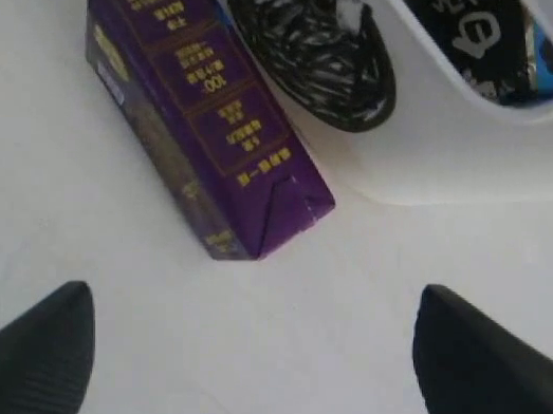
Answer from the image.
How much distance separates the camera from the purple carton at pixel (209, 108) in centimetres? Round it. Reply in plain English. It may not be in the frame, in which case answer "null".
The purple carton at pixel (209, 108) sits 15 cm from the camera.
